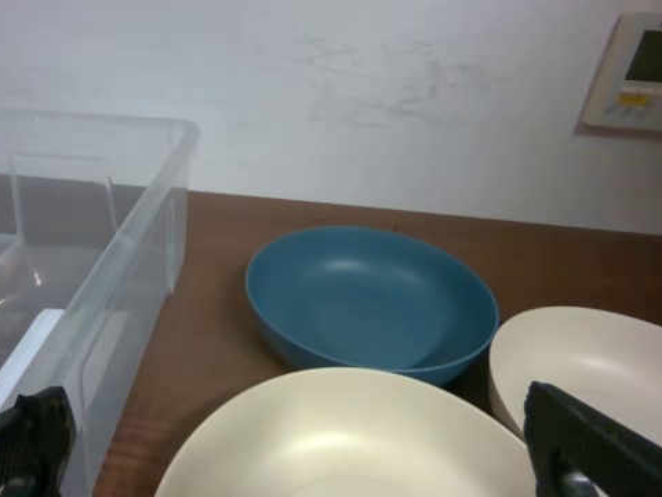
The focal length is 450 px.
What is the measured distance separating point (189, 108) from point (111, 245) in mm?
396

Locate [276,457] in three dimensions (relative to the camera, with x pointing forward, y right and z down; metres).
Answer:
(0.265, -0.033, 0.125)

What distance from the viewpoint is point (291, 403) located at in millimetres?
272

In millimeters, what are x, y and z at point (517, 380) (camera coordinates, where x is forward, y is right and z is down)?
(338, 135, 96)

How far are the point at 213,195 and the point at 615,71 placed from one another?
518mm

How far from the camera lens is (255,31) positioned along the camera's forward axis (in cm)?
52.3

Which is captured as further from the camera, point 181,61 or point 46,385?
point 181,61

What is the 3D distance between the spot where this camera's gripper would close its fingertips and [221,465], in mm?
173

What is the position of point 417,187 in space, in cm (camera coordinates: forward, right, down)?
(62.5, 11.6, -8.4)

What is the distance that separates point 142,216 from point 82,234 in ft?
0.797

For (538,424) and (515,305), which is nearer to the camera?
(538,424)

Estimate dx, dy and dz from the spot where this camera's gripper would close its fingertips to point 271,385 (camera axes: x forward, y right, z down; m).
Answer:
(0.170, -0.027, 0.047)

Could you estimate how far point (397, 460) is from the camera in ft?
0.919

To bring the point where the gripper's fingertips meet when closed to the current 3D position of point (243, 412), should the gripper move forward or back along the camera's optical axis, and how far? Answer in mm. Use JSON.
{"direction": "forward", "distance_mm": 159}

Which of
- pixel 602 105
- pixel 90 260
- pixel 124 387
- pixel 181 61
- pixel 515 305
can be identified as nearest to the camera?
pixel 124 387

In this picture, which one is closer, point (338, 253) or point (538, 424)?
point (538, 424)

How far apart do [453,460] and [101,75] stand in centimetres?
56.7

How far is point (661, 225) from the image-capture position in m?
0.661

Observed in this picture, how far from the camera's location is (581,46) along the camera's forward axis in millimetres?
546

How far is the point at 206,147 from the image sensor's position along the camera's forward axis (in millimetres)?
589

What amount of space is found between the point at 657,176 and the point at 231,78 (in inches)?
22.42

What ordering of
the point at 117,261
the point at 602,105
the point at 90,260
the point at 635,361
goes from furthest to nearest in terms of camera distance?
the point at 602,105, the point at 90,260, the point at 635,361, the point at 117,261

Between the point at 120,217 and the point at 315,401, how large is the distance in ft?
0.973

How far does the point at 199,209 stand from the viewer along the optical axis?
567 mm

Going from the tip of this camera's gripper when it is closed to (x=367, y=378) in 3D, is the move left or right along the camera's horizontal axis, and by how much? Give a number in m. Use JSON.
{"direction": "right", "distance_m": 0.031}

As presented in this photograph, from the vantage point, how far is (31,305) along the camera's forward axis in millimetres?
362

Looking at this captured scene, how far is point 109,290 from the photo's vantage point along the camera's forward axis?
7.75 inches
